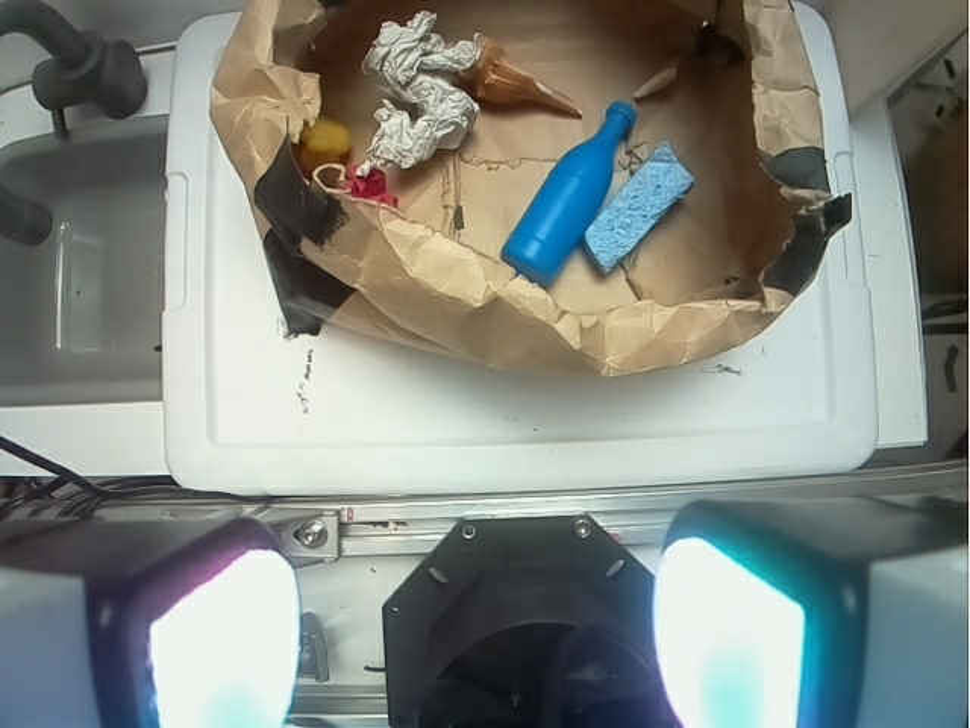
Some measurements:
1. In this image, is the sponge narrower than 2 in?
Yep.
2. How long do you think the sponge is, in inches? Reply in plain English.
Probably 2.8 in.
3. What distance separates the sponge from the camera, in inches? Reply in plain English.
Estimated at 10.6 in.
4. Give the 3D distance separating the bottle seen at 564,208 and the sponge seen at 661,181. Report lengths in inches. Reply in plain English.
That's roughly 2.3 in.
